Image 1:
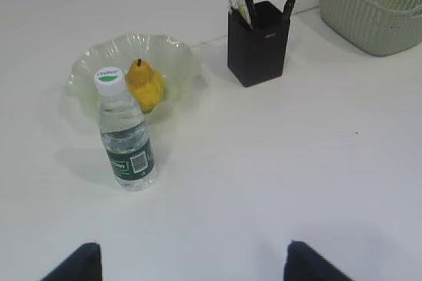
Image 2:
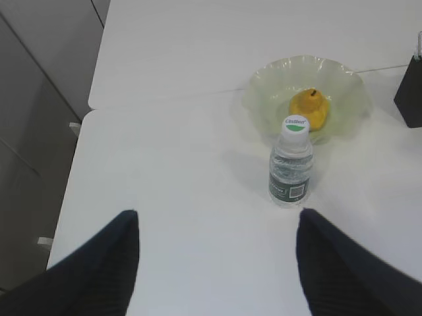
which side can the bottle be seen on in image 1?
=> left
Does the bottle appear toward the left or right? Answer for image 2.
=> right
